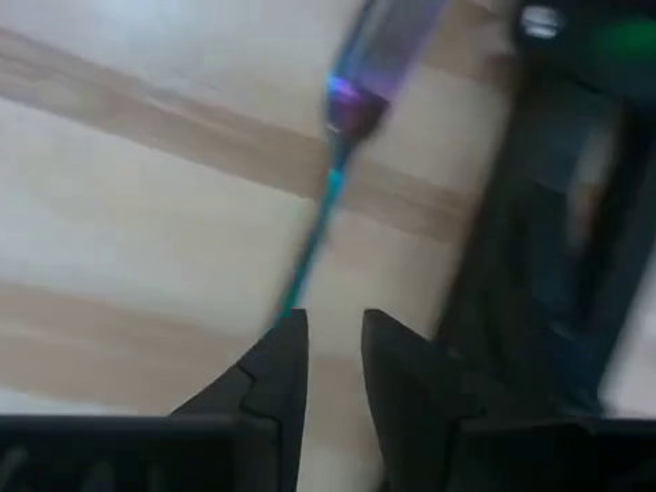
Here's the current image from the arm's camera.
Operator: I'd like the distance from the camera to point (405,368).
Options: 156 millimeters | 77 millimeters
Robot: 77 millimeters
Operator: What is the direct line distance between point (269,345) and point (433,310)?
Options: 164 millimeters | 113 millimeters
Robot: 113 millimeters
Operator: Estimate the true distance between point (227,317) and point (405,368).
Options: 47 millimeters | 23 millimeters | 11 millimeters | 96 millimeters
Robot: 96 millimeters
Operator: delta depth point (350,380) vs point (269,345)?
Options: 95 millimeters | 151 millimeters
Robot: 95 millimeters
